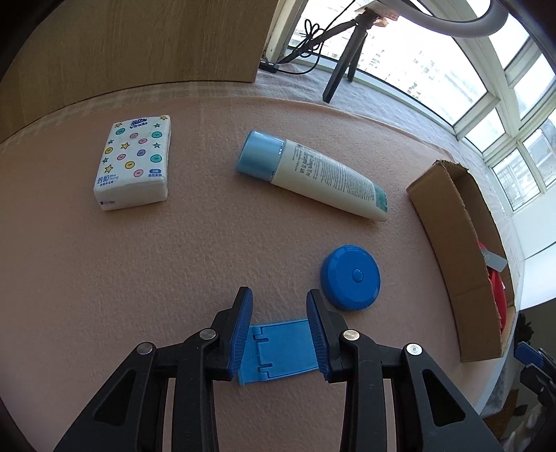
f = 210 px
- Please tell me whether the flat blue stand at pixel column 278, row 351 or the blue disc at pixel column 350, row 277 is farther from the camera.
a: the blue disc
b: the flat blue stand
- a
- I'd like the distance from the camera to the spot at column 142, row 309.
a: 106 millimeters
b: 60 millimeters
c: 187 millimeters
d: 34 millimeters
- a
- How much distance separates the camera from the spot at column 273, row 226?
a: 38 millimeters
b: 158 millimeters
c: 78 millimeters
d: 19 millimeters
- b
- Taking depth into account, what's the distance between the blue disc at pixel column 350, row 277 and the flat blue stand at pixel column 278, row 351?
a: 26 millimeters
b: 71 millimeters
c: 43 millimeters
- b
- What is the direct line distance between the spot at column 142, row 309 and the spot at column 273, row 226?
a: 31 millimeters
b: 47 millimeters
c: 71 millimeters
d: 108 millimeters
- d
